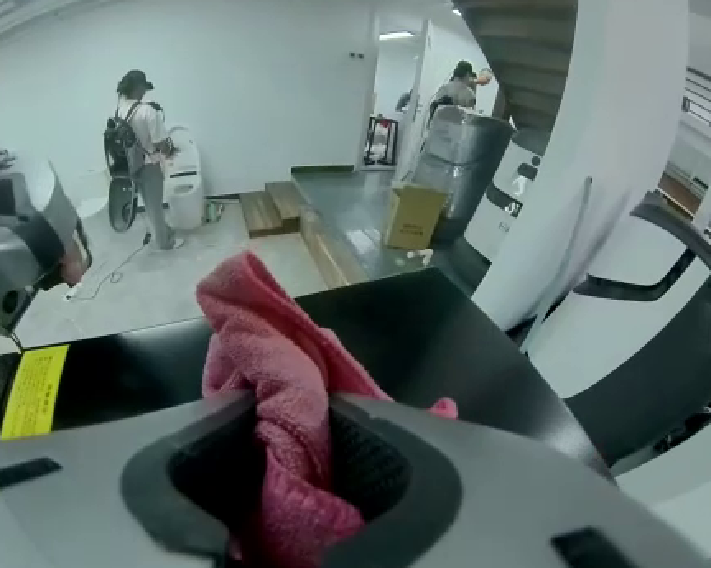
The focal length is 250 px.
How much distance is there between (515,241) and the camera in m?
0.89

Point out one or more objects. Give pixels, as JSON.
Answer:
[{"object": "pink cloth", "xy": [269, 381]}]

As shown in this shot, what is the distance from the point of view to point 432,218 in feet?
6.32

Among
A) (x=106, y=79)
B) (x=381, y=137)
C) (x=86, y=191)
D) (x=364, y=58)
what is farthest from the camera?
(x=381, y=137)

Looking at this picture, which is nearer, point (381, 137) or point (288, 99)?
point (288, 99)

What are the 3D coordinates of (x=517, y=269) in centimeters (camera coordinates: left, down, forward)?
(-62.7, -5.0, 92.6)

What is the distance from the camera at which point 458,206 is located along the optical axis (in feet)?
6.76

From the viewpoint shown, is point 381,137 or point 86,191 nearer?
point 86,191

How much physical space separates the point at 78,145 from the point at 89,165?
10.88 inches

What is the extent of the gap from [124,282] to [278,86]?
8.795 feet

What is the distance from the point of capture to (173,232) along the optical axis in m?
2.08

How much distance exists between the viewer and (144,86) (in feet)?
3.55

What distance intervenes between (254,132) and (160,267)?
1917mm

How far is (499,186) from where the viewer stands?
5.062 ft

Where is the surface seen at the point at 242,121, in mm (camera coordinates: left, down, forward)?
(1211, -1901, 2317)

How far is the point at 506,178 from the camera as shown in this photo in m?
1.49

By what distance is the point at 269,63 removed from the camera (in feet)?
6.71

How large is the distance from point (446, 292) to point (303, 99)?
3.25 metres
